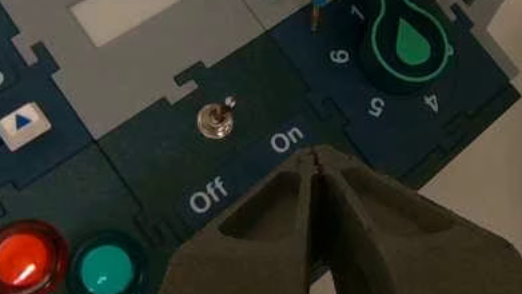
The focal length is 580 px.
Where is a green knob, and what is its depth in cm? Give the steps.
Pixel: (406, 47)
Edges: (362, 66), (421, 8)
Span in pixels = sqrt((421 - 362)^2 + (66 - 8)^2) = 83 px
Real span: about 4.3 cm
Distance from the camera = focal length * real span / span in pixels = 580 * 4.3 / 83 = 30.0 cm
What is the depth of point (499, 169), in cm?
39.2
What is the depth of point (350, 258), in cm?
11.0
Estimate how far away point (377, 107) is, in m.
0.295
